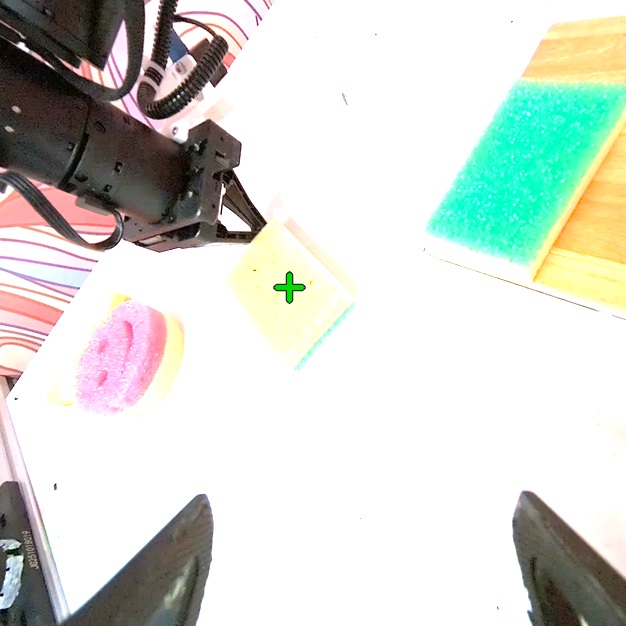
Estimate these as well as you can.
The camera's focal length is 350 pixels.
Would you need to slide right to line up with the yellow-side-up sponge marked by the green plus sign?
no
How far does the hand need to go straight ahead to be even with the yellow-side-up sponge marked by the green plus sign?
18.6cm
